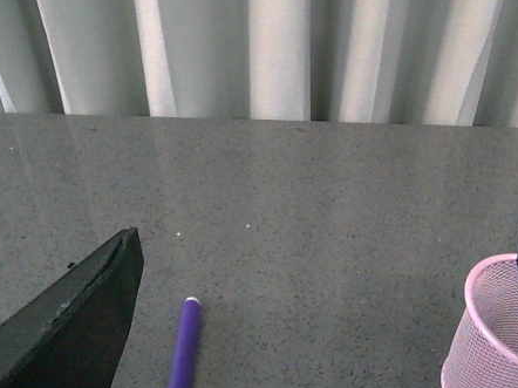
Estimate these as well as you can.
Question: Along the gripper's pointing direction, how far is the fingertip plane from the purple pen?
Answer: 14.1cm along the approach axis.

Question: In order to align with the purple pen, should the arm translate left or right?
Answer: Hmm, left.

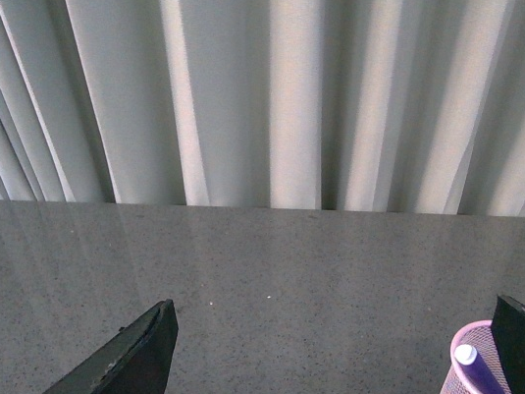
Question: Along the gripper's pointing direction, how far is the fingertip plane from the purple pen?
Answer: 10.7cm along the approach axis.

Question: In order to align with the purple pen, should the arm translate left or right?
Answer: Hmm, right.

